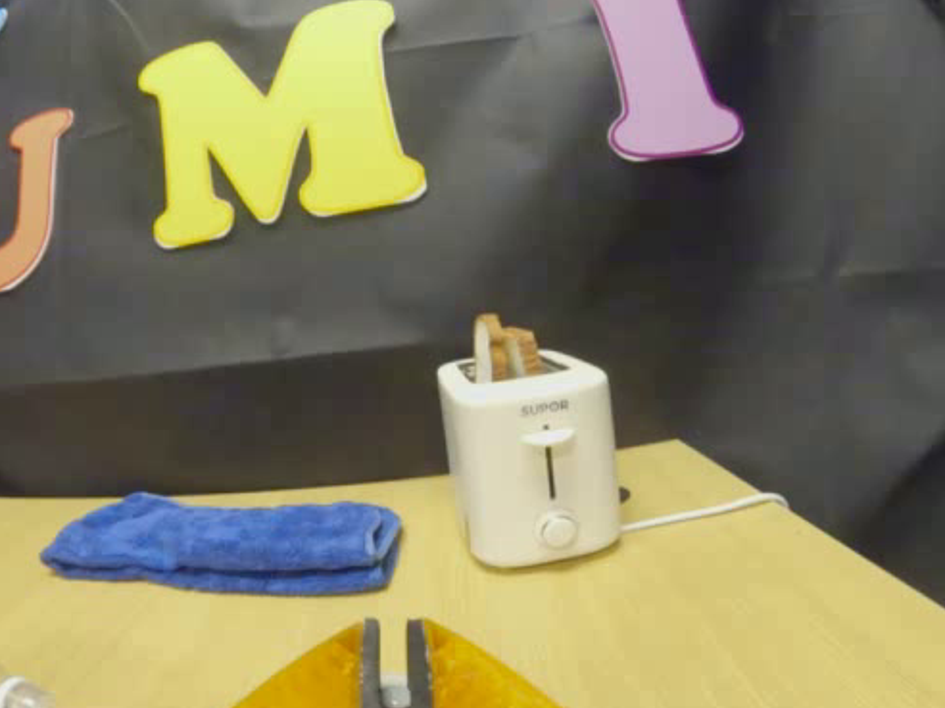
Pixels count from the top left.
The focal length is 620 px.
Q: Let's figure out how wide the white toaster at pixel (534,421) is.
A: approximately 125 mm
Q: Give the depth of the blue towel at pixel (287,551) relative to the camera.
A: approximately 456 mm
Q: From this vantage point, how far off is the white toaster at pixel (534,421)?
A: approximately 428 mm
